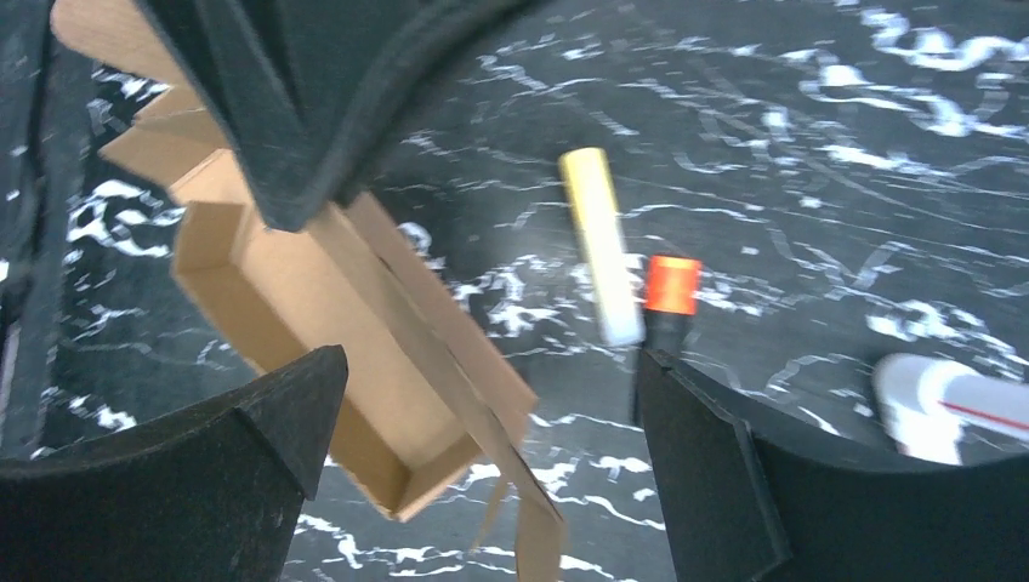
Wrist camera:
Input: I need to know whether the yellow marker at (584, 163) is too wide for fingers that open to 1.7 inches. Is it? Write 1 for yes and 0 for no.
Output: 0
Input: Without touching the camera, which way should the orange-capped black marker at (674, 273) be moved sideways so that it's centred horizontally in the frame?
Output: Left
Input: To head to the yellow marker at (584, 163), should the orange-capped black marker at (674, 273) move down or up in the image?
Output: Up
